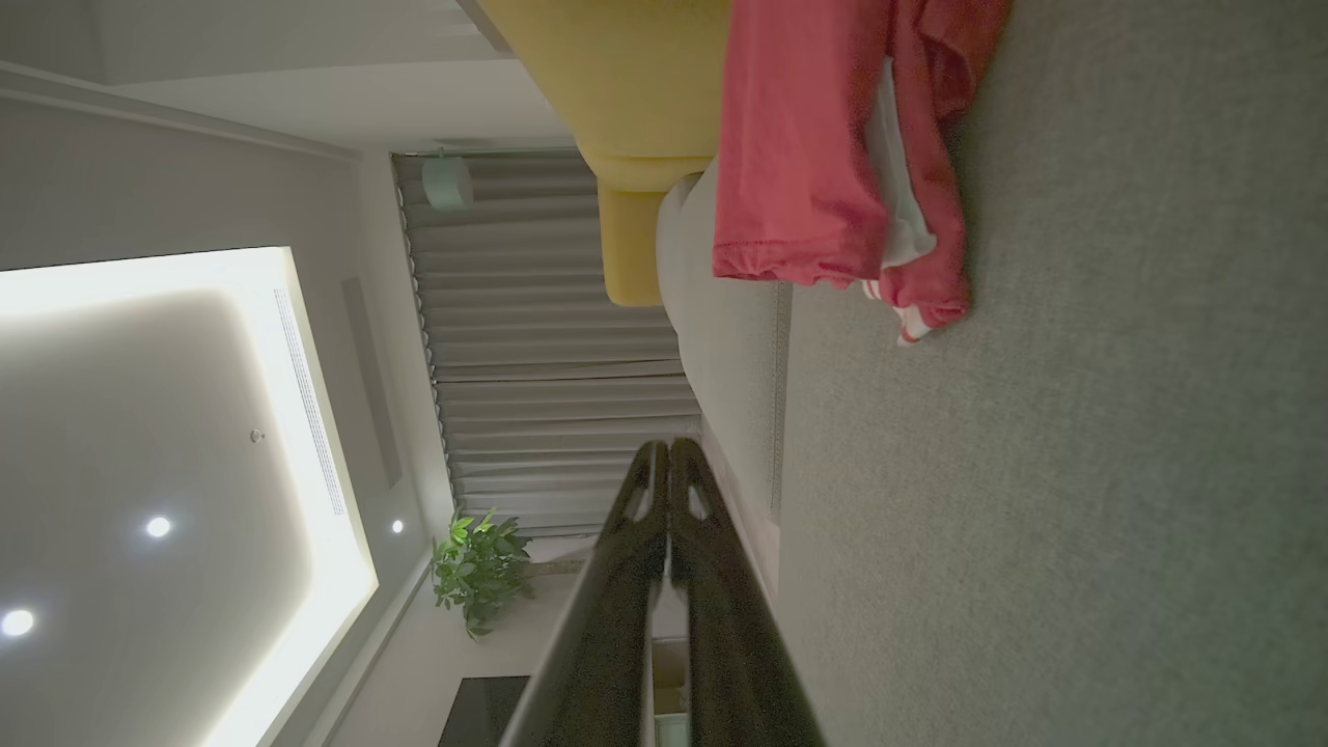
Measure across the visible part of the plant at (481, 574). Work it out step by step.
Actual span ~ 71.1 cm
Opposite edges: (477, 525), (486, 633)
Span in pixels = sqrt((486 - 477)**2 + (633 - 525)**2) = 108 px
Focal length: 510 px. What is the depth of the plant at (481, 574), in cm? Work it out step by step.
Distance = focal length * actual span / span in pixels = 510 * 71.1 / 108 = 335.8 cm
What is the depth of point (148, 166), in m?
1.898
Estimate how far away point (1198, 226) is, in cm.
9.8
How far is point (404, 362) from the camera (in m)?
3.636
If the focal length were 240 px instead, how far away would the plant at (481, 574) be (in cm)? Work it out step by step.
Distance = focal length * actual span / span in pixels = 240 * 71.1 / 108 = 158.0 cm
